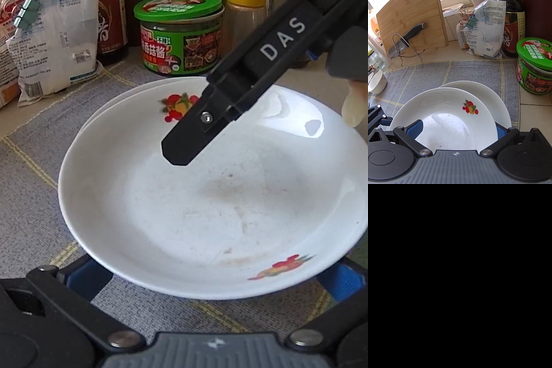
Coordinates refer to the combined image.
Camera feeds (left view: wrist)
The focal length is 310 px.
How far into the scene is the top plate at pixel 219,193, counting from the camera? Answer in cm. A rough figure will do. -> In camera coordinates, the top plate at pixel 219,193 has a depth of 18 centimeters.
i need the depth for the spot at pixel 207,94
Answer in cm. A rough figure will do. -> Looking through the camera, the spot at pixel 207,94 is about 13 centimeters away.
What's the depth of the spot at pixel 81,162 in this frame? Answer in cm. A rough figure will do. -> Looking through the camera, the spot at pixel 81,162 is about 17 centimeters away.
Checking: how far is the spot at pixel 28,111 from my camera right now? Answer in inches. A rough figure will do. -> Looking through the camera, the spot at pixel 28,111 is about 12 inches away.
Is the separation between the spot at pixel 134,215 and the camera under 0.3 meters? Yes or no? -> Yes
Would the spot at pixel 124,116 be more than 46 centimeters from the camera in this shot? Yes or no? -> No
